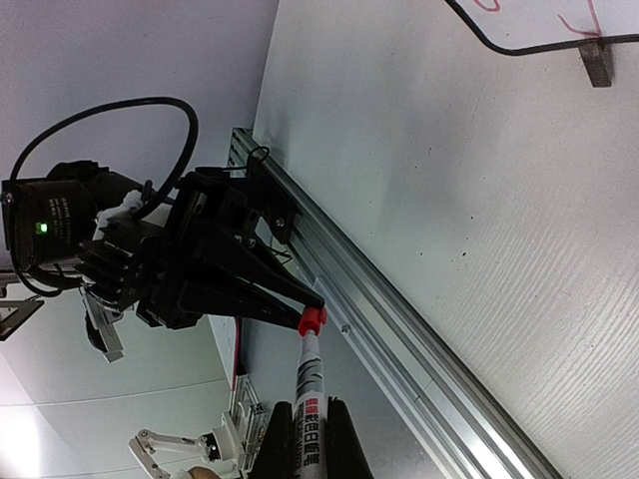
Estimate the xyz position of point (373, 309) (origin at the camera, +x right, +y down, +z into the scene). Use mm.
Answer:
(66, 71, 361)

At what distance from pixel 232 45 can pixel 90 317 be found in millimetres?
616

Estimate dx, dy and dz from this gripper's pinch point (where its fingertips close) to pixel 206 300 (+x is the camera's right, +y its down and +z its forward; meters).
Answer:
(-0.064, -0.018, 0.099)

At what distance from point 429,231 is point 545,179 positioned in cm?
12.0

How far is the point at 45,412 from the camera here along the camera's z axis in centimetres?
135.7

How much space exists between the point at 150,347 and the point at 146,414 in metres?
0.598

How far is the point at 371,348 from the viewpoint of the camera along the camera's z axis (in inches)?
14.36

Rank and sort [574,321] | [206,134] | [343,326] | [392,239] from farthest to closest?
[206,134], [343,326], [392,239], [574,321]

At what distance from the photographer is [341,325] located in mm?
412

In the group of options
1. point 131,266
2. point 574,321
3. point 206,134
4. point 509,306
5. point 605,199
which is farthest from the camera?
point 206,134

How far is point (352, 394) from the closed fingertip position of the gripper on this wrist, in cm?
35.0

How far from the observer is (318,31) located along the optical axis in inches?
16.73

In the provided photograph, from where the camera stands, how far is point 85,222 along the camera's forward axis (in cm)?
19.8

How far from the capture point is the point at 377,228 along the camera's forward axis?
361mm

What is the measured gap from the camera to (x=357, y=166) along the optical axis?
1.255 feet

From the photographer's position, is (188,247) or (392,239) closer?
(188,247)

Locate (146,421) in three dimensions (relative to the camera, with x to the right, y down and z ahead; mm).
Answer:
(-1003, 1076, 1721)

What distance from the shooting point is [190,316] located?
0.207 m

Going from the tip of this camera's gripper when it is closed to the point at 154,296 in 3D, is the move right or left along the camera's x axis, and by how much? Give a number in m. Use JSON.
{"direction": "left", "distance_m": 0.101}

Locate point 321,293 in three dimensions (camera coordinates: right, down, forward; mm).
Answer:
(12, 66, 447)

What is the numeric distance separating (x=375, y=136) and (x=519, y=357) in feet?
0.837

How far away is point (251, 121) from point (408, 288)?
500 mm

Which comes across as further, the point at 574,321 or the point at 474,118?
the point at 474,118

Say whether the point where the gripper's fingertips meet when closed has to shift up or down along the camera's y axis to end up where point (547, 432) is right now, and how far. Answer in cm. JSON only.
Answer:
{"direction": "down", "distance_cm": 9.4}

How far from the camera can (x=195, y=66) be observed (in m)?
0.552

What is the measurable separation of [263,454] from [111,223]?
0.369ft

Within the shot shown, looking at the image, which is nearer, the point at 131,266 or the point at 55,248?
the point at 131,266
